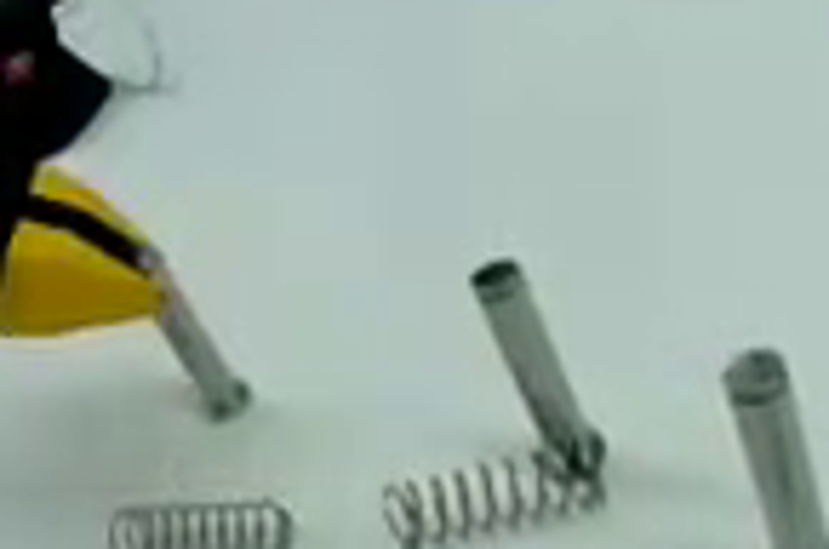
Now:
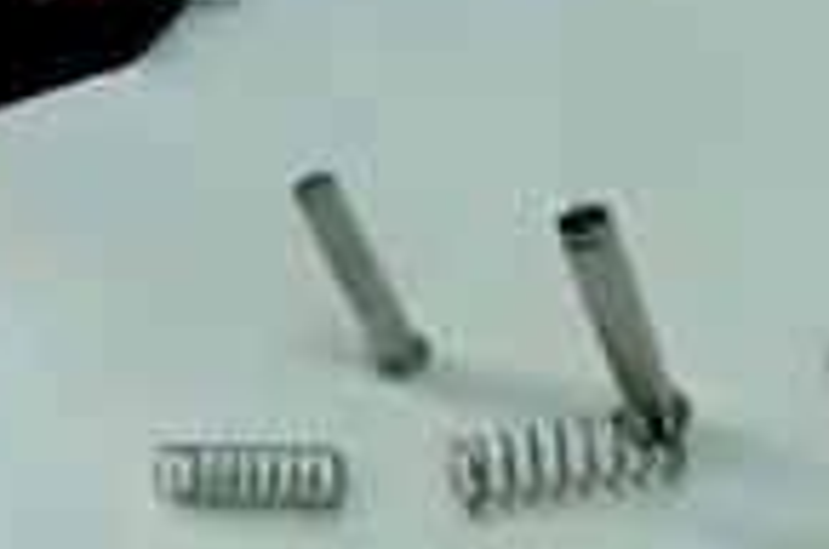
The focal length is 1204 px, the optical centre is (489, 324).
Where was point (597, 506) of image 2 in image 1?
[523, 539]
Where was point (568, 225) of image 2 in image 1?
[482, 280]
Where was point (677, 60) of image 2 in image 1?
[582, 121]
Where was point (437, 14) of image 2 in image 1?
[352, 89]
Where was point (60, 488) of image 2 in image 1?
out of view
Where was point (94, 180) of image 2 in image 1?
hidden
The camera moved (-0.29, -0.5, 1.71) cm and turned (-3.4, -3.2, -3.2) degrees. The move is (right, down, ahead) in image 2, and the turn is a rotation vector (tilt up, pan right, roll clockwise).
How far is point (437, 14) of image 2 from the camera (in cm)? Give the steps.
Match in image 1: (352, 89)
Lens distortion: small
Without the rotation = (352, 89) rotated by (3.4, 3.2, 3.2) degrees = (434, 10)
Parallax in y = 10 - 14 = -4 px, too small to triangulate
Depth by eye ~ 50.0 cm
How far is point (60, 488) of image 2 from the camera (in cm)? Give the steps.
Match in image 1: out of view, so can't triangulate
Depth by eye ~ 32.9 cm
